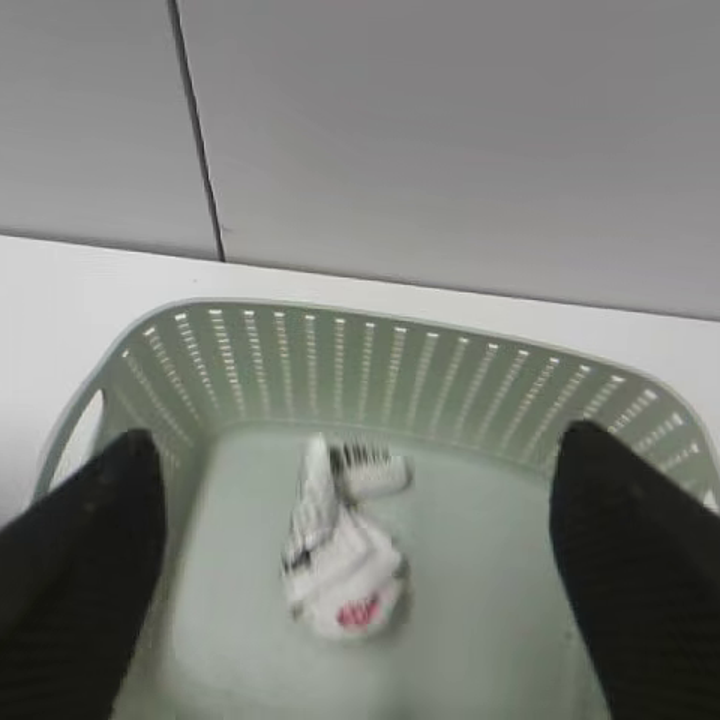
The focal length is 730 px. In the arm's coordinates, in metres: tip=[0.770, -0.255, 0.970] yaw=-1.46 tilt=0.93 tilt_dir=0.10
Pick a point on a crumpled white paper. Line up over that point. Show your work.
Crumpled white paper: at (338, 549)
Spot straight below the gripper: (352, 621)
Offset right in the image ≈ -0.005 m
Offset up in the image ≈ 0.025 m
Image right, in the arm's axes = (cos(yaw), sin(yaw)) = (cos(-1.46), sin(-1.46)) = (0.111, -0.994)
Image up, in the arm's axes = (-sin(yaw), cos(yaw)) = (0.994, 0.111)
Move = offset right × image right + offset up × image up = -0.005 × (0.111, -0.994) + 0.025 × (0.994, 0.111) = (0.024, 0.008) m
New position = tip + move = (0.770, -0.255) + (0.024, 0.008) = (0.794, -0.247) m
Length of the move = √(0.024² + 0.008²) = 0.025 m
Lined up already (within 0.02 m)? 0.025 ≥ 0.02, so no
